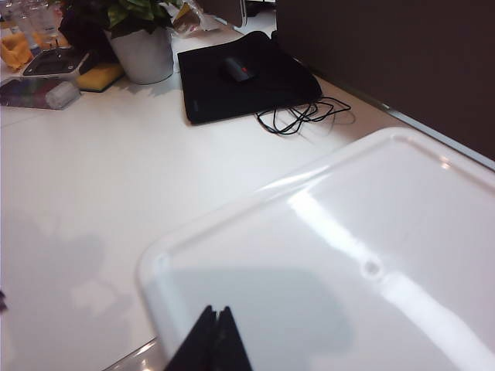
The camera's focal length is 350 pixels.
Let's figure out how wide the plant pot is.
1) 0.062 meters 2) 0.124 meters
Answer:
2) 0.124 meters
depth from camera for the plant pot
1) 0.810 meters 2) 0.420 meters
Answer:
1) 0.810 meters
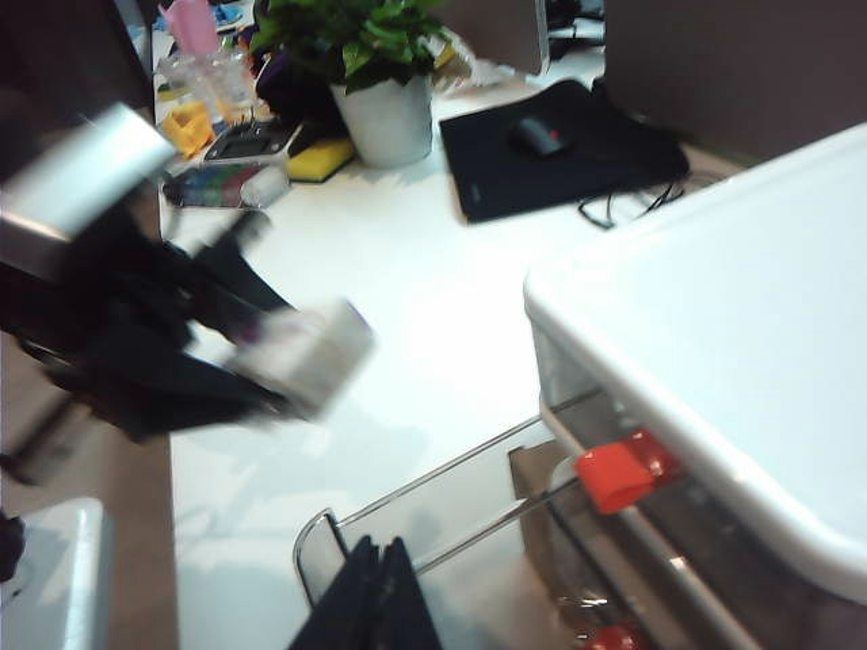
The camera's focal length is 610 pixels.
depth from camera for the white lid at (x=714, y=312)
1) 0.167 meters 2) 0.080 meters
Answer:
1) 0.167 meters
